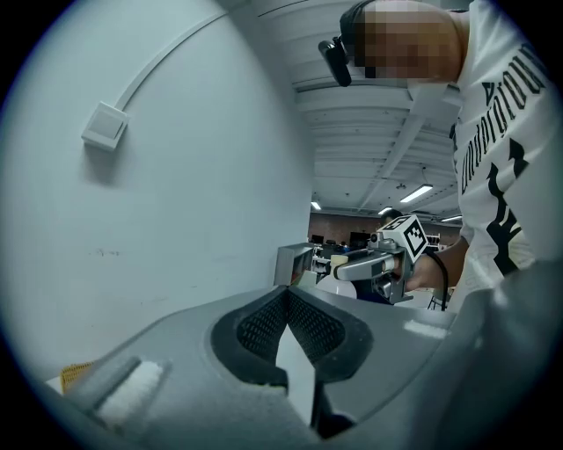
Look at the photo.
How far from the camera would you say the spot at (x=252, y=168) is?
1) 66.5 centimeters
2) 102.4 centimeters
1)
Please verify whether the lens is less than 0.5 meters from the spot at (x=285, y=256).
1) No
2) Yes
1)
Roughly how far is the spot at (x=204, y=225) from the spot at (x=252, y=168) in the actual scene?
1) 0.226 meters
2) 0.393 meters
2)
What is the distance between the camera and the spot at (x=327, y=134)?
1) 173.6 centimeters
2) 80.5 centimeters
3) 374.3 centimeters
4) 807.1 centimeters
1)
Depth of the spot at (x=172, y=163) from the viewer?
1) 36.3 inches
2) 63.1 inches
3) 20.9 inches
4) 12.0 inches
4)
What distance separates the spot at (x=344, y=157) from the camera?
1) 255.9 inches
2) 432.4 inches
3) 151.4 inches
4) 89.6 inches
4)
